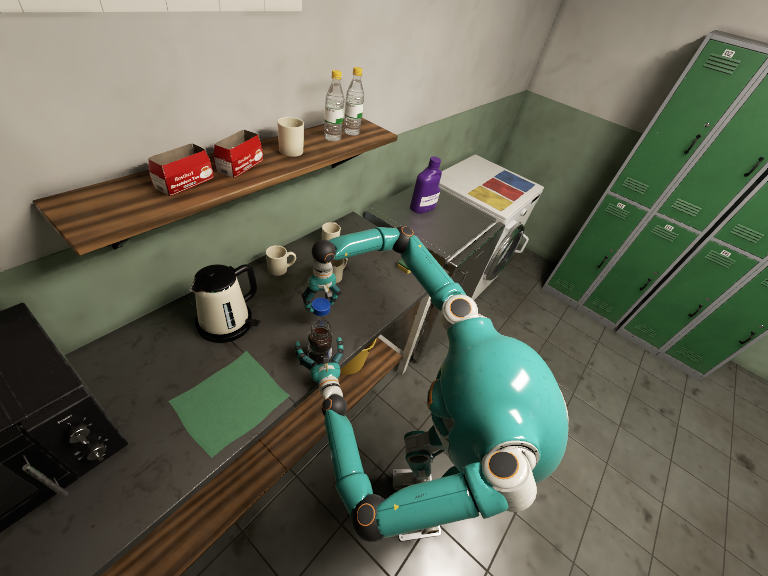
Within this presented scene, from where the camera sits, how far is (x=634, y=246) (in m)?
2.456

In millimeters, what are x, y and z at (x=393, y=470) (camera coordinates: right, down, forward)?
(47, 906, 1825)

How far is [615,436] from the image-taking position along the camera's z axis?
2.188m

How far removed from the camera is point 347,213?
6.090 ft

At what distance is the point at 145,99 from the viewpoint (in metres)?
0.904

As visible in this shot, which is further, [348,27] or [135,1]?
[348,27]

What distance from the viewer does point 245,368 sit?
3.824 feet

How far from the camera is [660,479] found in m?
2.042

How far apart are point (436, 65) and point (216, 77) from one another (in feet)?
3.749

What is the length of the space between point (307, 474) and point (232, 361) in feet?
2.946

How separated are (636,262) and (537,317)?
74.1cm

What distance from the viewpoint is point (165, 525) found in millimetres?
1404

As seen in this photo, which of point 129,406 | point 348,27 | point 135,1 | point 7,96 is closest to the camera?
point 7,96

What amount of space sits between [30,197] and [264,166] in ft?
1.785

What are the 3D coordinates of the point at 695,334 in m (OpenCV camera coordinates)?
(2.095, 0.313, 2.473)

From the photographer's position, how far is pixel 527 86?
2808 mm

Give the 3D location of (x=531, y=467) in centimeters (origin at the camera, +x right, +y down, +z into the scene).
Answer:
(33.2, 40.5, 82.9)

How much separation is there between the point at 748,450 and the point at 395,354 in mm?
2270

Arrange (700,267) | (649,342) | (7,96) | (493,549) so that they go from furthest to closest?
(649,342)
(700,267)
(493,549)
(7,96)

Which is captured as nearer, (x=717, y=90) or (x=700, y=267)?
(x=717, y=90)

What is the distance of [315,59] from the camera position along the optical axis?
1218 mm

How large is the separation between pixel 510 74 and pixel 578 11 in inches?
23.11

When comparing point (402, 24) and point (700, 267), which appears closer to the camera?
point (402, 24)
